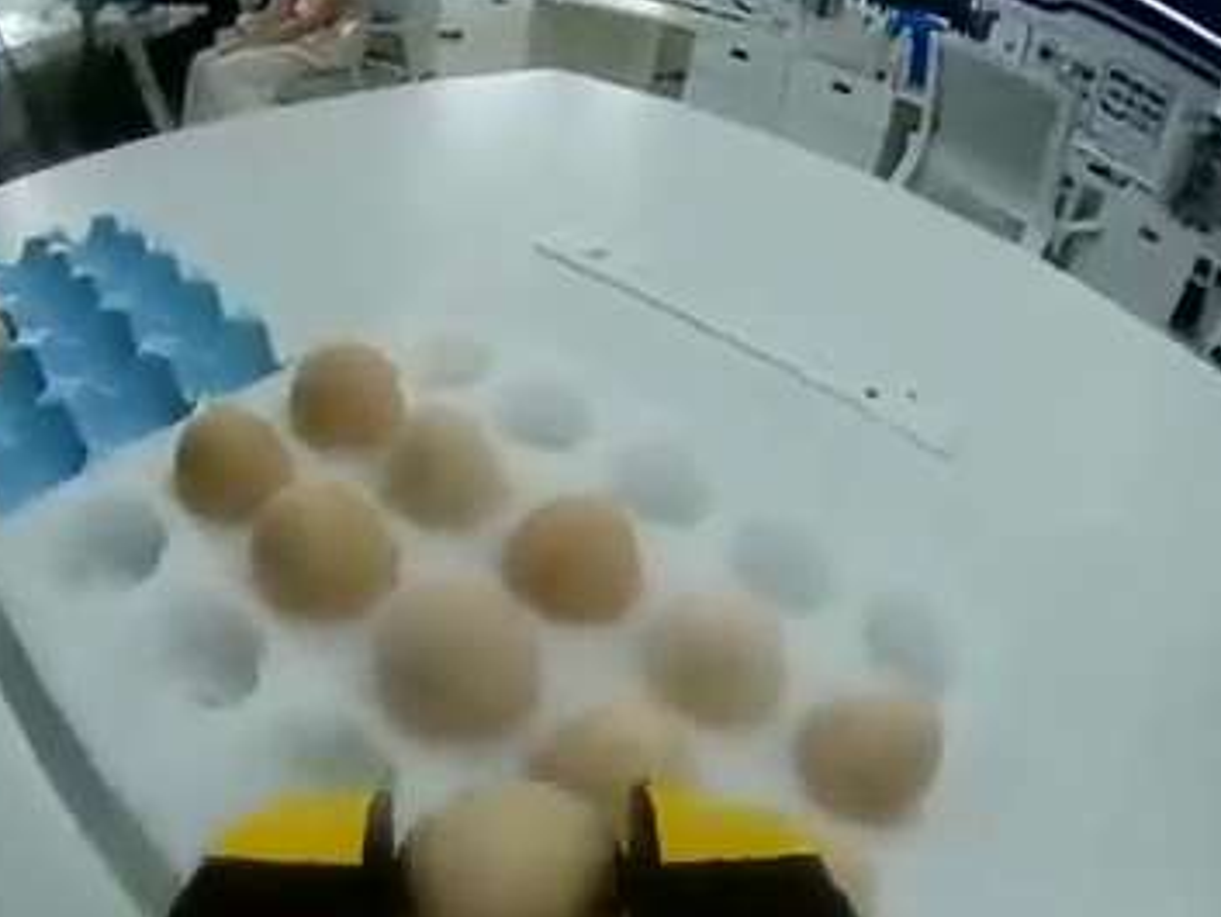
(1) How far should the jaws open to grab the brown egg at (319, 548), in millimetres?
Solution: 43 mm
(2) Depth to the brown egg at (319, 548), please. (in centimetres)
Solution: 19.8 cm
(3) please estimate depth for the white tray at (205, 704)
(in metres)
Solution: 0.171 m
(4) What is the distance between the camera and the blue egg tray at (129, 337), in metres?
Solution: 0.294 m
